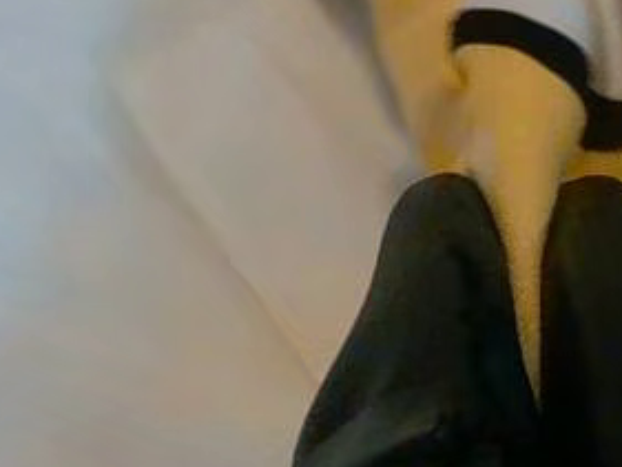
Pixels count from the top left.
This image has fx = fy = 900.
Seen from the camera, the point at 585,58 lies at a depth of 10.0 centimeters.
The Euclidean distance from the point at 200,419 to the point at 178,437 measures 0.4 centimeters.
The picture puts the point at 45,76 at a depth of 14.6 centimeters.
The distance of the point at 151,69 from the point at 585,58 is about 7.5 centimeters.
The camera sees the point at 25,459 at a depth of 12.5 centimeters.
In camera coordinates, the point at 3,403 has a depth of 12.6 centimeters.
Measured from the camera, the point at 178,437 is 12.9 centimeters away.
